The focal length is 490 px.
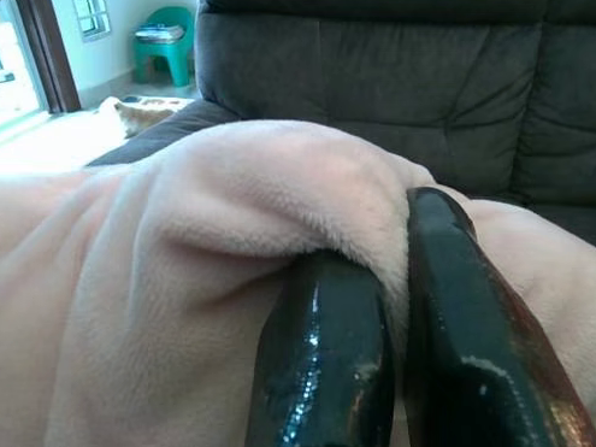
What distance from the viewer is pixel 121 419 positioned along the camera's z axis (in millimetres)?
81

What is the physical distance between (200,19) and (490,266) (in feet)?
3.725

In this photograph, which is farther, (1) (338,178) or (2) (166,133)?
(2) (166,133)

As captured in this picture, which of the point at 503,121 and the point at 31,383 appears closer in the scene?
the point at 31,383

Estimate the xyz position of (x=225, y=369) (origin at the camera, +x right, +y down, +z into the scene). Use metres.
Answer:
(-0.012, 0.023, 0.078)

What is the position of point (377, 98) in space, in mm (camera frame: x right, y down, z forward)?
(158, -248, 969)

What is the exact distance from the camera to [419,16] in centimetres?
94.2

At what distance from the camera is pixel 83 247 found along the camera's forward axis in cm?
10.5

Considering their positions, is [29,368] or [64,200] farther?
[64,200]

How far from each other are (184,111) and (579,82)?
0.777 meters

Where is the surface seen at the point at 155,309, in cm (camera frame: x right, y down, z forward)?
(-2.2, 1.3, 7.6)

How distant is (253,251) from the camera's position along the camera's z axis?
7.1 centimetres

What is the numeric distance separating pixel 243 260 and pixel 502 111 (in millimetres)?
988

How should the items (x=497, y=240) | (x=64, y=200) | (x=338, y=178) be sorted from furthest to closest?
(x=64, y=200) > (x=497, y=240) > (x=338, y=178)

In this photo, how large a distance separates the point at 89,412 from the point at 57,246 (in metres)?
0.042

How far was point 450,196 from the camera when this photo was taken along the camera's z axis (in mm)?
93

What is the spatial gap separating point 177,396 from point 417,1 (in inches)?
38.89

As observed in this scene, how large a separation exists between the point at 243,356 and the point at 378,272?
26mm

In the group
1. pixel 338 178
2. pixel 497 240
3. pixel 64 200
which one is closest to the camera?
pixel 338 178

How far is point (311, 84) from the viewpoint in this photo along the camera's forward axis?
3.238ft

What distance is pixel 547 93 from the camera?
3.034 ft

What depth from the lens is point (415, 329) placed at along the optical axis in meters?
0.065

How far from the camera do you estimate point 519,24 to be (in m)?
0.925
